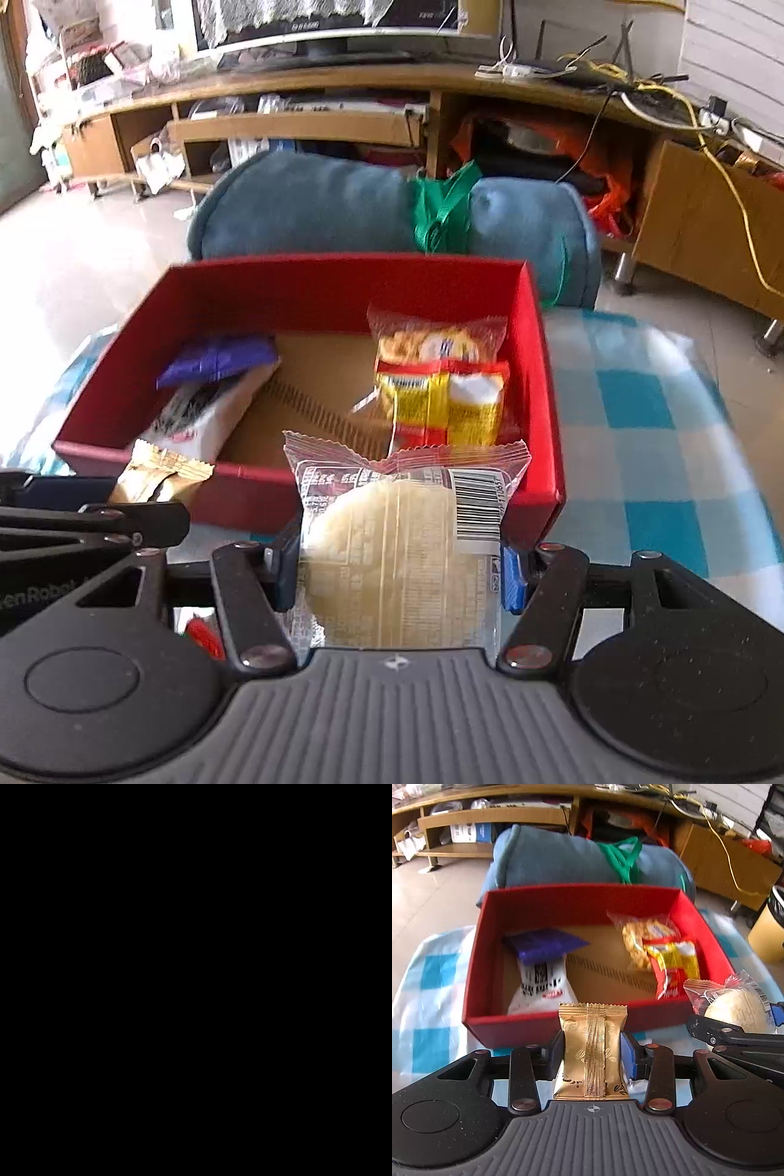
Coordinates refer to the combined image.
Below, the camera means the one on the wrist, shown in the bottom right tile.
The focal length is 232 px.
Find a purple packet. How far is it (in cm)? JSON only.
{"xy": [544, 944], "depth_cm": 24.4}
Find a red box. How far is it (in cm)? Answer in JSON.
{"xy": [544, 1025], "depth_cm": 18.9}
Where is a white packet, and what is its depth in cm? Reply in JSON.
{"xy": [542, 987], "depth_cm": 23.3}
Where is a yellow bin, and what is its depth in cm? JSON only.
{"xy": [780, 929], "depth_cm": 67.3}
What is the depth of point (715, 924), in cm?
38.8
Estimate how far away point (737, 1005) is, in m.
0.144
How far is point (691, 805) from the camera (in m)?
0.663
